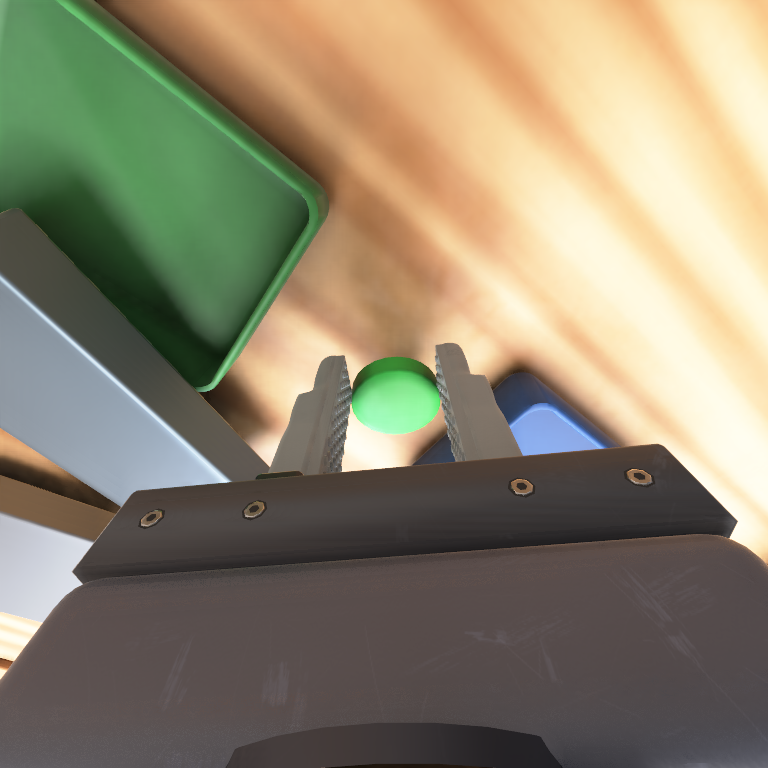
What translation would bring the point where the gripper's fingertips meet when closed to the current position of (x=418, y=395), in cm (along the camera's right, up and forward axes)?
(1.1, -1.1, -0.4)

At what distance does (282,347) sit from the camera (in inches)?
7.65

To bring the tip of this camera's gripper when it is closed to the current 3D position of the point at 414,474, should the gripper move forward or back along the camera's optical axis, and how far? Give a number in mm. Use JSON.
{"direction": "back", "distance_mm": 89}

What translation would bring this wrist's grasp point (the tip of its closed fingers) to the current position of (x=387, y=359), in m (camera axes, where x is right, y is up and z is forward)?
(-0.002, 0.004, -0.003)

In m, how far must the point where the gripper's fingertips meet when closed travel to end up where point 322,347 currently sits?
0.048

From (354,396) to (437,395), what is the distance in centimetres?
3.6

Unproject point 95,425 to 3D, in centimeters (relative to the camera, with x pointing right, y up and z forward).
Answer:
(-12.2, -1.8, 15.9)

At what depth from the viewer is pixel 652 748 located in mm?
38

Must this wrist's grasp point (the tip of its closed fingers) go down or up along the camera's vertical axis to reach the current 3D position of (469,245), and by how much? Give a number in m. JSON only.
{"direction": "up", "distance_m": 0.056}

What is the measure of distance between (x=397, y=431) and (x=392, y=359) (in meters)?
0.036

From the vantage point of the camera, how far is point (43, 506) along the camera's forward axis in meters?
0.221

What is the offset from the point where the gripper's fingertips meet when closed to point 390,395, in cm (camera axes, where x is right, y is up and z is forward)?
(-0.1, -1.1, -0.4)

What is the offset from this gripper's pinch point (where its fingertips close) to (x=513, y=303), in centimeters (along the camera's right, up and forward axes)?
(5.9, 3.3, 1.8)

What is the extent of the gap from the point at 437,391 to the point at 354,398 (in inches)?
1.42

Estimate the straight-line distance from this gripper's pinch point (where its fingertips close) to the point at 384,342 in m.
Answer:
0.033

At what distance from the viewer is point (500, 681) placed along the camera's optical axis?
0.044 metres

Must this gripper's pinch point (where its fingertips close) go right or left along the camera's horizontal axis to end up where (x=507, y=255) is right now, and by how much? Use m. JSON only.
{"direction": "right", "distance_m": 0.053}

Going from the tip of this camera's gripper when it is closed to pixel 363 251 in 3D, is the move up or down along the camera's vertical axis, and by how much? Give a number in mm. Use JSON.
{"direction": "up", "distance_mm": 54}

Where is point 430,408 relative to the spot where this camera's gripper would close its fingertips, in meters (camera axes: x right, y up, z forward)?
(0.017, -0.017, 0.002)

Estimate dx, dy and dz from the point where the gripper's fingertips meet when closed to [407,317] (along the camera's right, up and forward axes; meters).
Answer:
(0.008, 0.027, 0.022)
